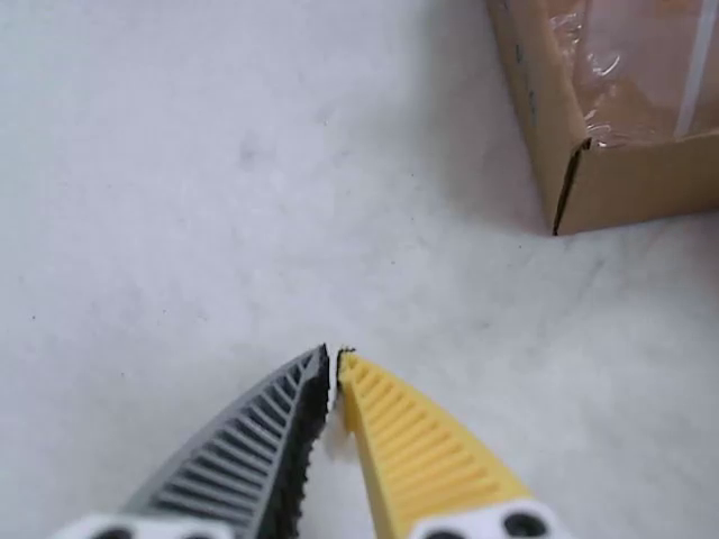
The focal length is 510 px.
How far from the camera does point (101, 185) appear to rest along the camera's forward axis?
234mm

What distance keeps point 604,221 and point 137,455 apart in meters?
0.18

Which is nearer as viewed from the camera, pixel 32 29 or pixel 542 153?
pixel 542 153

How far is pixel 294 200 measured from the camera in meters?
0.20

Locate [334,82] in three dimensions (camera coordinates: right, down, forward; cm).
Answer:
(-1.2, -8.4, 22.6)

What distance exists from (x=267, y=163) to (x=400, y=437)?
14.7 centimetres

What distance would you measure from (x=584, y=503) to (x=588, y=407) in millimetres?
27

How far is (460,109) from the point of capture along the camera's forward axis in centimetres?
20.4

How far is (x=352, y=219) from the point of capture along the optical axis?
7.69 inches

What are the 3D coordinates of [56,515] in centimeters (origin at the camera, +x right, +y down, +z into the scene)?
(-10.6, 8.5, 17.6)

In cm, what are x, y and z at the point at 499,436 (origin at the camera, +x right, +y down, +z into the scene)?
(4.2, 5.0, 15.4)

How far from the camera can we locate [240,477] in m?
0.09

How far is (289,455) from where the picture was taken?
0.319 feet

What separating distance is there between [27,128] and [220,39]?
4.36 inches

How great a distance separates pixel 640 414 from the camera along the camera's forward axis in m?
0.15

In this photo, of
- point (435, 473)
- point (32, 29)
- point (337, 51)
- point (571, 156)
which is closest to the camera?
point (435, 473)

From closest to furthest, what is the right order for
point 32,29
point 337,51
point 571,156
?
point 571,156, point 337,51, point 32,29

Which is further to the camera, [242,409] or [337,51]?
[337,51]

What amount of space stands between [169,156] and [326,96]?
7.7cm

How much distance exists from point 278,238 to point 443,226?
0.07 meters

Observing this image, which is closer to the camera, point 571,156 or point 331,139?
point 571,156

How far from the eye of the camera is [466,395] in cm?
16.0

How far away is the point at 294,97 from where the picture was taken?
0.23 m
